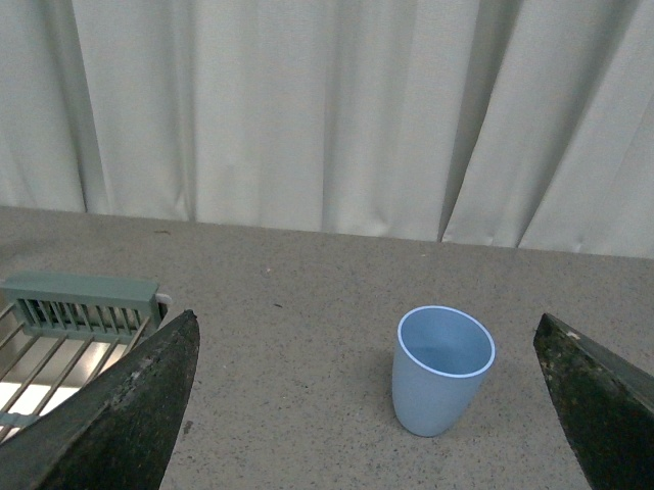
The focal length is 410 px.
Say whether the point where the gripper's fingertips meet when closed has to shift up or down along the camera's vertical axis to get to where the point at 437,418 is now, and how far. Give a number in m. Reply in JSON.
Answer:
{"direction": "down", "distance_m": 0.121}

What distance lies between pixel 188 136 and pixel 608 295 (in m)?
0.639

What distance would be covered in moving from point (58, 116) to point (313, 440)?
1.833ft

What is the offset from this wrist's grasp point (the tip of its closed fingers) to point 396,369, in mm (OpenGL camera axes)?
(49, -80, -239)

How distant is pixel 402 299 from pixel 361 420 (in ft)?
0.614

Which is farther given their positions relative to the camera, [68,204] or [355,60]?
[68,204]

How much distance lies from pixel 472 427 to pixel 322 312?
20.4 centimetres

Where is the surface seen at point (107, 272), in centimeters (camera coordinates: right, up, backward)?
(-29.2, -2.8, -54.1)

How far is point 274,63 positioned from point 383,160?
0.197m

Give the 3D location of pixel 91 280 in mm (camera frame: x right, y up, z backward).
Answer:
(-280, -35, -483)

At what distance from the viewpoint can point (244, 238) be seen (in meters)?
0.623

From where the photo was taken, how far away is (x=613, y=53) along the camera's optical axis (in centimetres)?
48.7

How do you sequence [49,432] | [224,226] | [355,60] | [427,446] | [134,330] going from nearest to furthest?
1. [49,432]
2. [427,446]
3. [134,330]
4. [355,60]
5. [224,226]

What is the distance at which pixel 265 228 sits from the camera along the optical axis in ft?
2.141

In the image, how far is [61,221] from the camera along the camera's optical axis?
0.634 m

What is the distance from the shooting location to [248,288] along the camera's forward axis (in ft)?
1.729

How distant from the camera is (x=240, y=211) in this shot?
646 mm

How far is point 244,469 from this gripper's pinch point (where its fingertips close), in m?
0.292

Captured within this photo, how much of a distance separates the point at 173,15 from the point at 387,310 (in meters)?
0.460

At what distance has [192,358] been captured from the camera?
9.6cm

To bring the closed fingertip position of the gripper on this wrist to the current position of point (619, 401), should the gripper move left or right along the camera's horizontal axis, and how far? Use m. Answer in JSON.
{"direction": "right", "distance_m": 0.043}

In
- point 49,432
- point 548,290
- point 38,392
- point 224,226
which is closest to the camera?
point 49,432

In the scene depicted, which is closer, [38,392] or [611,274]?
[38,392]

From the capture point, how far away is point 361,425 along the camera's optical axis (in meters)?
0.373

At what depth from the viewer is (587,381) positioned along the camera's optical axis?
0.265 ft

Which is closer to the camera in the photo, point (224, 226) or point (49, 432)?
point (49, 432)

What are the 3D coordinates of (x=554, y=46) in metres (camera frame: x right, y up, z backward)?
(0.278, 0.250, -0.493)
